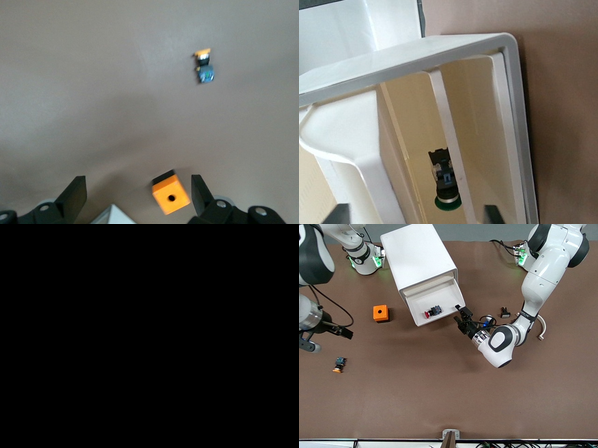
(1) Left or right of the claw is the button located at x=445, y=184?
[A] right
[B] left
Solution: [A] right
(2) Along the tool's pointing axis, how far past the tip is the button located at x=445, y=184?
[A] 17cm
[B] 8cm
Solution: [A] 17cm
